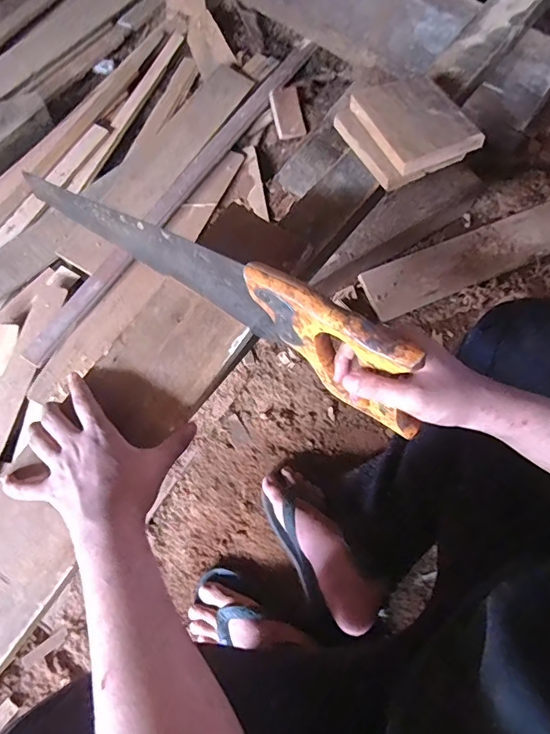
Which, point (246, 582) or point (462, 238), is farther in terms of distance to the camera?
point (462, 238)

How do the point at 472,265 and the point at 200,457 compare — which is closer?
the point at 200,457

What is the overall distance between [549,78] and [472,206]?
0.238 meters

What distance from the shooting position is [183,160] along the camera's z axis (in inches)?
39.05

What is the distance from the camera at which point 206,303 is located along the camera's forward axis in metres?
0.518

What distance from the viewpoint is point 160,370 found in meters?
0.498

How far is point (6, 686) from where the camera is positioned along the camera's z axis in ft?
2.198

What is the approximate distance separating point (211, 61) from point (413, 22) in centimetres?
47.5

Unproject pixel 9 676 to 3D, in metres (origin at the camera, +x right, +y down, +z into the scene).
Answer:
(-0.378, 0.442, 0.674)

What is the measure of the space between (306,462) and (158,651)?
469mm

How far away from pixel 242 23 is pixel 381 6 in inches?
16.31

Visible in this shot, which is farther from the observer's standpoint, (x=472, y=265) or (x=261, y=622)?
(x=472, y=265)

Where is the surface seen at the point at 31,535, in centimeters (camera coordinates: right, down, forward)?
(-22.7, 15.7, 44.2)

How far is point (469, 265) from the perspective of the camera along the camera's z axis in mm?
875

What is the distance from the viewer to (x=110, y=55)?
1.114m

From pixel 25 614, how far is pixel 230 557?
1.158 ft

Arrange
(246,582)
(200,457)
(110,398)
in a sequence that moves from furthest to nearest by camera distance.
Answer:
1. (200,457)
2. (246,582)
3. (110,398)

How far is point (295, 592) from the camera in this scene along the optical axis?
69.3 cm

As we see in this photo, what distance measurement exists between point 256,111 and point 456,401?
919 mm

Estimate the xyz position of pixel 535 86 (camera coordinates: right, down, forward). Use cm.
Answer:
(42.0, -45.2, 76.2)

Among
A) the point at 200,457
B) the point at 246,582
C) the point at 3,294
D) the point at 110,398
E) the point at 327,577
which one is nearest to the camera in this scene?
the point at 110,398

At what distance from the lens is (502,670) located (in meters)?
0.270

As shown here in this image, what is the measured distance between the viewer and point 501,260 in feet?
2.879
